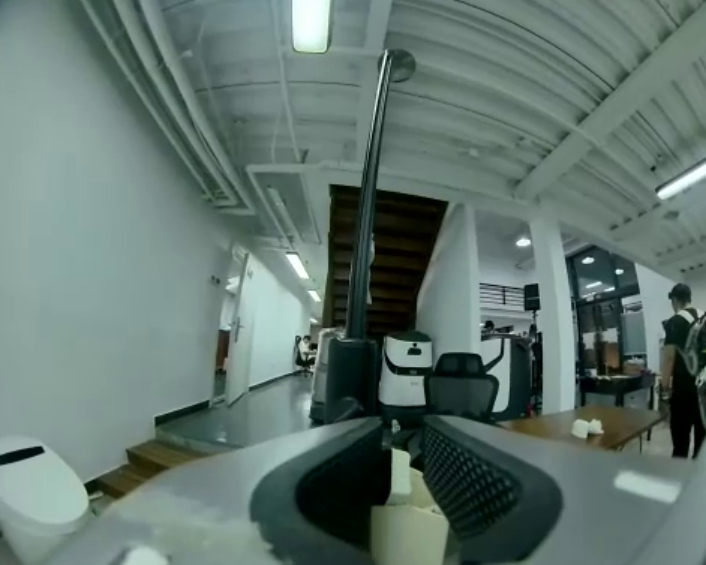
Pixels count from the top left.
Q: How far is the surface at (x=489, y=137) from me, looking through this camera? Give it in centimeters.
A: ~148.9 cm
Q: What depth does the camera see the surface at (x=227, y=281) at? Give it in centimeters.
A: ~294.6 cm
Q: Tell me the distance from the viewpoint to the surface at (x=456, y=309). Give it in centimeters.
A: ~199.5 cm
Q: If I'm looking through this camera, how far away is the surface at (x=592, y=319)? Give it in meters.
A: ~3.941 m
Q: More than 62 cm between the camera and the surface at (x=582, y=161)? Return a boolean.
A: true
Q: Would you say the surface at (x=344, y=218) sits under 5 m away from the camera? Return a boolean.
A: true
